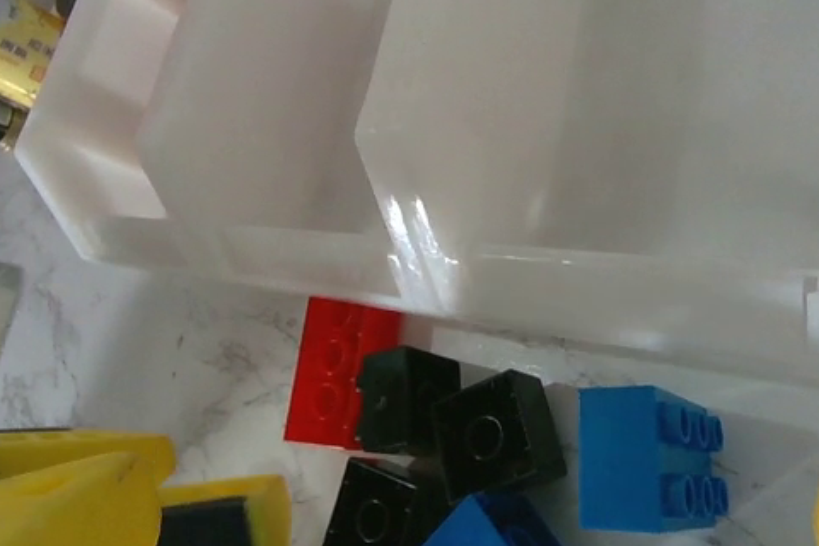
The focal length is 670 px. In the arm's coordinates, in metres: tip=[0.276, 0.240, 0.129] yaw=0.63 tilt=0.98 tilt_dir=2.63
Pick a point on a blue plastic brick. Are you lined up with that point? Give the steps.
Blue plastic brick: pixel (647, 442)
Going straight down, the gripper lands at: (654, 510)
Offset right in the picture ≈ 0.001 m
Offset up in the picture ≈ 0.014 m
Picture right, in the arm's axes = (cos(yaw), sin(yaw)) = (cos(0.63), sin(0.63)) = (0.808, 0.589)
Picture up, in the arm's axes = (-sin(yaw), cos(yaw)) = (-0.589, 0.808)
Move = offset right × picture right + offset up × picture up = 0.001 × (0.808, 0.589) + 0.014 × (-0.589, 0.808) = (-0.007, 0.012) m
Goal = tip + move = (0.276, 0.240) + (-0.007, 0.012) = (0.269, 0.252) m
Distance to move = √((-0.007)² + 0.012²) = 0.014 m
Lined up (within 0.02 m)? 0.014 < 0.02, so yes
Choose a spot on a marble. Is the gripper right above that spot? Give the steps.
Marble: pixel (185, 357)
Going straight down, the gripper lands at: (654, 510)
Offset right in the picture ≈ -0.244 m
Offset up in the picture ≈ 0.074 m
Picture right, in the arm's axes = (cos(yaw), sin(yaw)) = (cos(0.63), sin(0.63)) = (0.808, 0.589)
Picture up, in the arm's axes = (-sin(yaw), cos(yaw)) = (-0.589, 0.808)
Move = offset right × picture right + offset up × picture up = -0.244 × (0.808, 0.589) + 0.074 × (-0.589, 0.808) = (-0.241, -0.084) m
Goal = tip + move = (0.276, 0.240) + (-0.241, -0.084) = (0.035, 0.156) m
Distance to move = √((-0.241)² + (-0.084)²) = 0.255 m
Lined up (within 0.02 m)? 0.255 ≥ 0.02, so no
